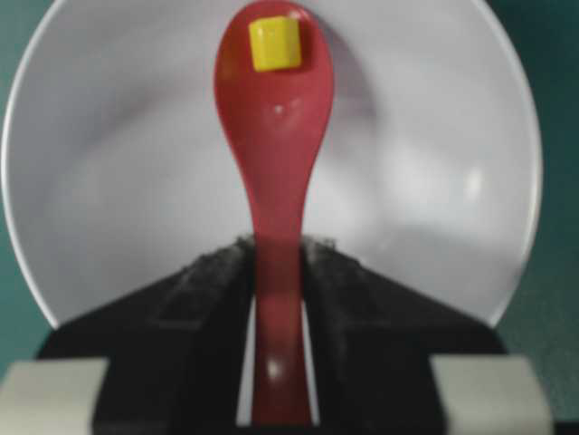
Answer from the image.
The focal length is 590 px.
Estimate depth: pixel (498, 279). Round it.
17 cm
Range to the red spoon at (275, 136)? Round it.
17 cm
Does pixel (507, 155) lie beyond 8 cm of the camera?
yes
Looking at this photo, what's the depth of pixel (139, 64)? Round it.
20 cm
